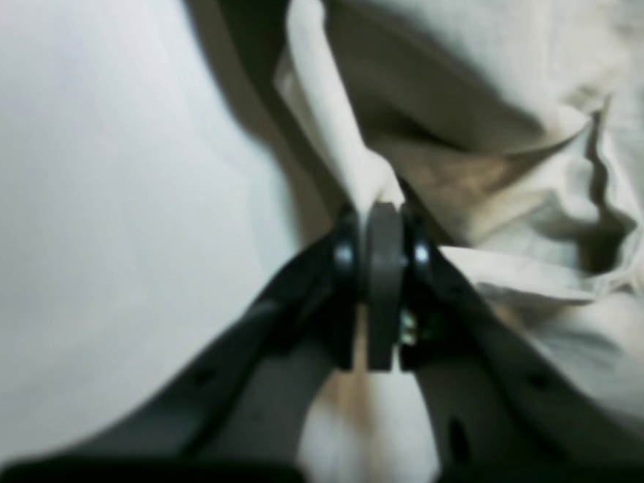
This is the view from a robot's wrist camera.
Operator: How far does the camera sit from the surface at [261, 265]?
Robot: About 14.5 cm
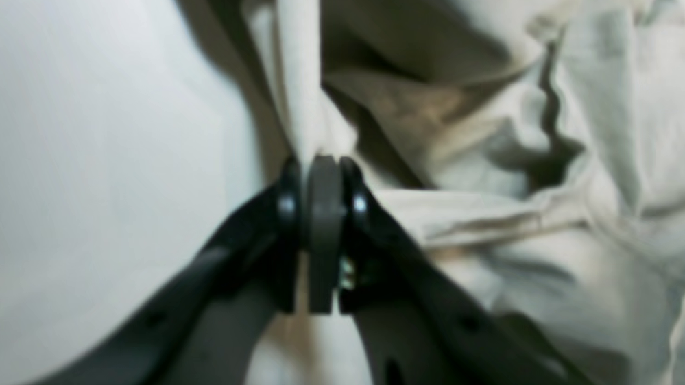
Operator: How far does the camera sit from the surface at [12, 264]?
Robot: About 10.6 cm
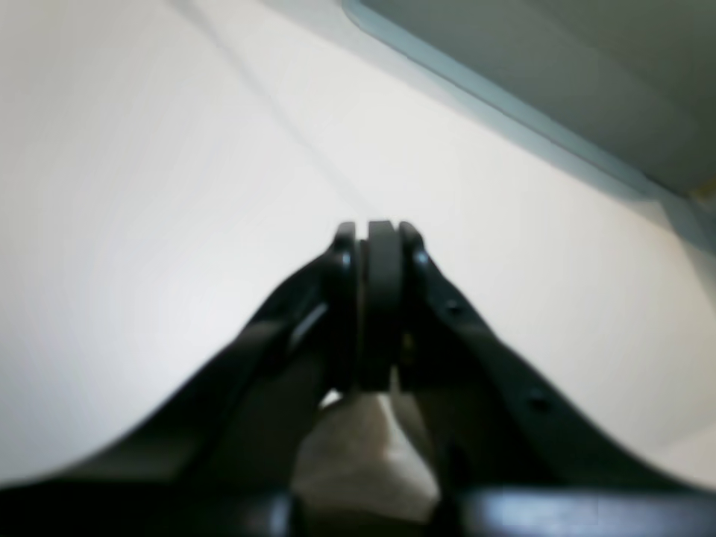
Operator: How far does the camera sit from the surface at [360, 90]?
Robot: About 41.2 cm
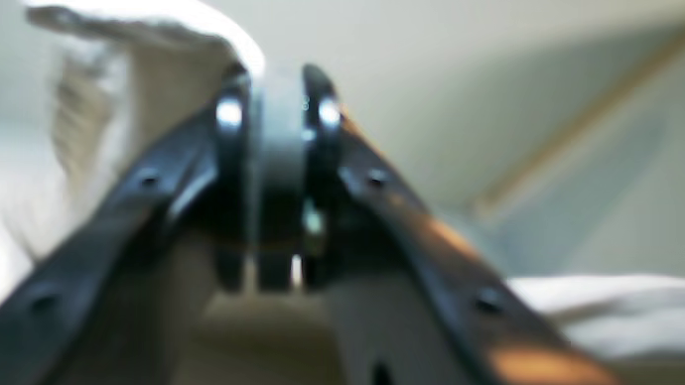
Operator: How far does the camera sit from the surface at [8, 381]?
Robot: About 5.0 cm
